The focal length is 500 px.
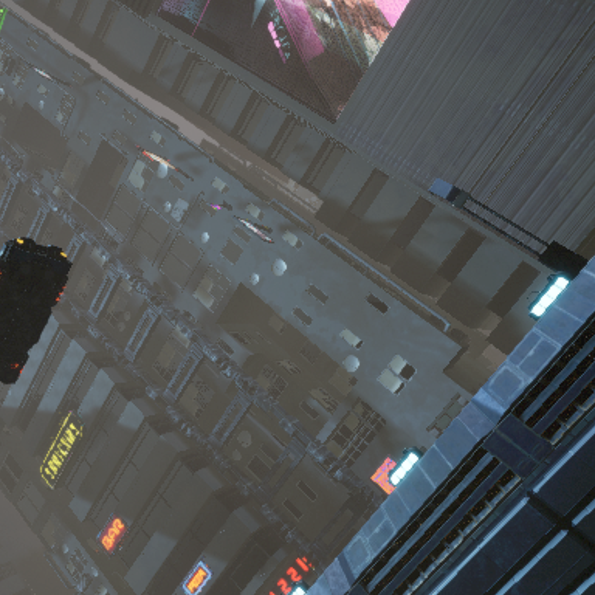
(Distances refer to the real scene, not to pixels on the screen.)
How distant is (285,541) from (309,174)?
66.9 feet

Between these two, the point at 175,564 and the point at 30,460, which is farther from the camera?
the point at 30,460

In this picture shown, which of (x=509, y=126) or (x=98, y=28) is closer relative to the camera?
(x=509, y=126)

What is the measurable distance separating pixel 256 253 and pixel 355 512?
14.9 meters

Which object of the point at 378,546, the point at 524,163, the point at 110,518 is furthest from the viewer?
the point at 110,518

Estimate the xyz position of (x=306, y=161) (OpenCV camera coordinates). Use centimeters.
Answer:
(44, -761, 2939)

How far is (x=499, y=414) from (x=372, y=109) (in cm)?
1750

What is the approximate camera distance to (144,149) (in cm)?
3025

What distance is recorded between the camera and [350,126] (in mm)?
25038

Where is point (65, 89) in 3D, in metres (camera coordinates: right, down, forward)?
(-16.53, -14.61, 36.54)

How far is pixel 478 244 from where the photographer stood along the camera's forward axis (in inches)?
1000

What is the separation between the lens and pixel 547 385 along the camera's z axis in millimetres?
11026

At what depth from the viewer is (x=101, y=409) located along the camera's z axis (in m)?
29.6

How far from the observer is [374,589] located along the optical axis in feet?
41.0

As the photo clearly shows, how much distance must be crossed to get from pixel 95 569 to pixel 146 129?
29.1 m

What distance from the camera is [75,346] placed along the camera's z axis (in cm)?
3070

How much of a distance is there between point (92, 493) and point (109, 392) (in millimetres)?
6579

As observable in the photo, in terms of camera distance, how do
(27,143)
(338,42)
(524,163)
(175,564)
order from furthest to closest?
(338,42), (27,143), (175,564), (524,163)

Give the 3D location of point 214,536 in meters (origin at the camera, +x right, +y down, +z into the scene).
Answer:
(-4.47, 12.89, 25.30)

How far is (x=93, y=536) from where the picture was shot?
3282 centimetres

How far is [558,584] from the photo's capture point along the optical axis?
10.1 metres

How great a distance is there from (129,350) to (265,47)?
3113 cm

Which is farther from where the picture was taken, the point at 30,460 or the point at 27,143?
the point at 27,143
